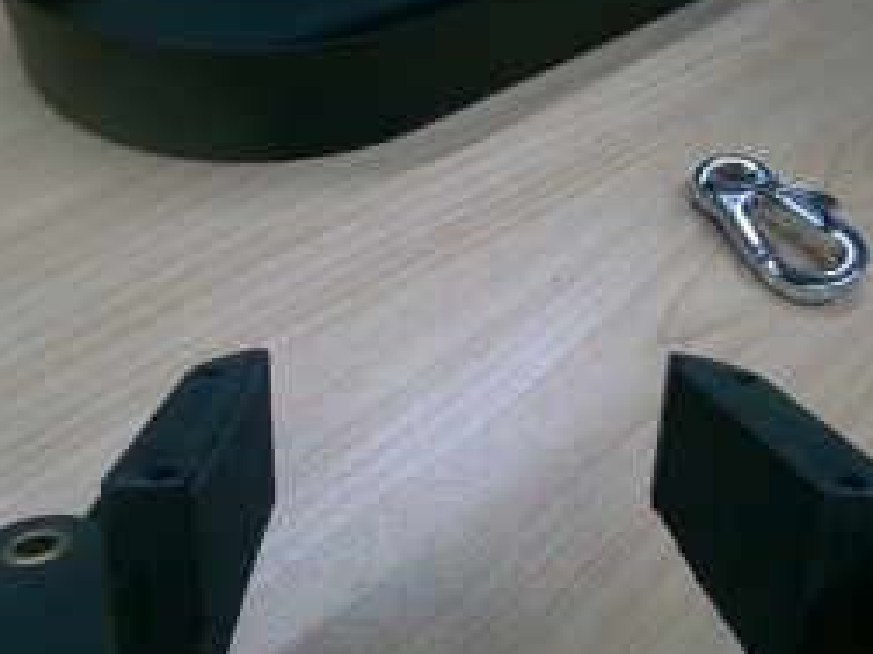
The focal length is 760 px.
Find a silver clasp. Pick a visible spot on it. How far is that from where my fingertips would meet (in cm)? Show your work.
Where the fingertips would meet: at (457, 416), depth ~ 11.4 cm
Silver clasp: at (732, 186), depth ~ 18.6 cm
Ahead = object depth - fingertip depth = 18.6 - 11.4 = 7.2 cm
Right of the fingertips ~ 7.4 cm
Down from the fingertips ~ -5.2 cm
Distance = sqrt(ahead**2 + right**2 + down**2) = sqrt(7.2**2 + 7.4**2 + (-5.2)**2) = 11.6 cm
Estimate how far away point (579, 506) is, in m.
0.137
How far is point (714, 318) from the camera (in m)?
0.168
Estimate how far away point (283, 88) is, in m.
0.185
